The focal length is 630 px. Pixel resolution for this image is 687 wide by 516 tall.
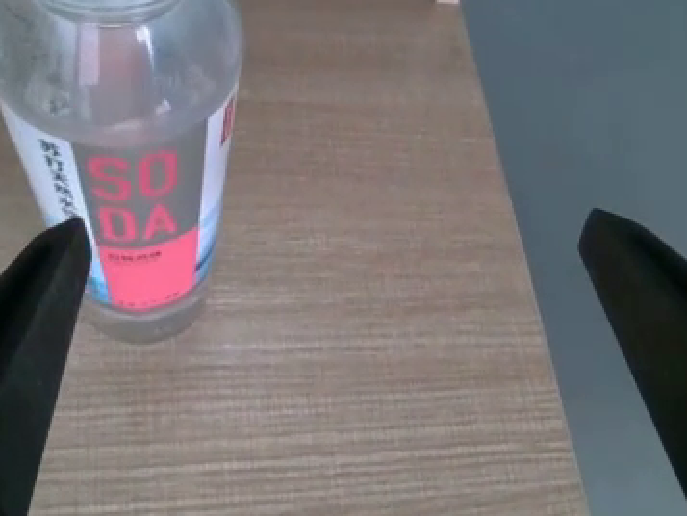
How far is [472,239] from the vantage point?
31.5 centimetres

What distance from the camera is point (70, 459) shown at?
22.5 centimetres

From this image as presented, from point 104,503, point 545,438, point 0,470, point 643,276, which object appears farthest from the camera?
point 545,438

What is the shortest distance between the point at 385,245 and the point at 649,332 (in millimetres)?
202

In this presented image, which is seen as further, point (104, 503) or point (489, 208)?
point (489, 208)

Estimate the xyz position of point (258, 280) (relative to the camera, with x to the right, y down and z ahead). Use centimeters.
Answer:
(-3.8, 1.0, 27.6)

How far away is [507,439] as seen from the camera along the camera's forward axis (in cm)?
27.8

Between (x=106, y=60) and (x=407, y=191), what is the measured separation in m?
0.209

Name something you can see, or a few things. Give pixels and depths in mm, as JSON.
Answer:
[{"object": "soda bottle", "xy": [112, 135], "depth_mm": 134}]

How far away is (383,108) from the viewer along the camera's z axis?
0.337 metres

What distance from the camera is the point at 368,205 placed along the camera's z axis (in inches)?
12.11

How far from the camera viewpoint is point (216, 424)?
24.5cm

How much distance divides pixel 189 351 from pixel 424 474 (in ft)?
0.359

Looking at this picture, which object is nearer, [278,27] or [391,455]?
[391,455]

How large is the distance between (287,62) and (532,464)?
9.10 inches

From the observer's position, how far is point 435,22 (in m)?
0.377

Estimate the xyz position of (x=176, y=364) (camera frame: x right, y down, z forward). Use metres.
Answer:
(-0.069, 0.044, 0.251)

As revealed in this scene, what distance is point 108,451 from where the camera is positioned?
0.230m
